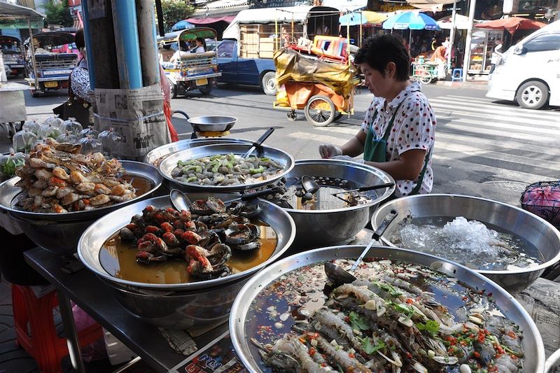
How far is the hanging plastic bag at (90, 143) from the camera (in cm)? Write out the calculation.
Endpoints: (78, 143), (101, 143)
True size ≈ 13.5 cm
Size in the image = 101 - 78 = 23 px
Focal length ≈ 390 px
Depth = focal length × true size / size in the image = 390 × 13.5 / 23 = 228.9 cm
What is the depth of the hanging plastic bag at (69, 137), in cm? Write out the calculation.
Endpoints: (57, 137), (79, 139)
True size ≈ 14.3 cm
Size in the image = √((79 - 57)² + (139 - 137)²) = 22 px
Depth = focal length × true size / size in the image = 390 × 14.3 / 22 = 253.5 cm
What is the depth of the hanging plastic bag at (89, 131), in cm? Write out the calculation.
Endpoints: (78, 133), (98, 133)
True size ≈ 13.4 cm
Size in the image = 98 - 78 = 20 px
Depth = focal length × true size / size in the image = 390 × 13.4 / 20 = 261.3 cm
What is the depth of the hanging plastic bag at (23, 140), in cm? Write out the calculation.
Endpoints: (12, 139), (37, 139)
True size ≈ 17.9 cm
Size in the image = 37 - 12 = 25 px
Depth = focal length × true size / size in the image = 390 × 17.9 / 25 = 279.2 cm
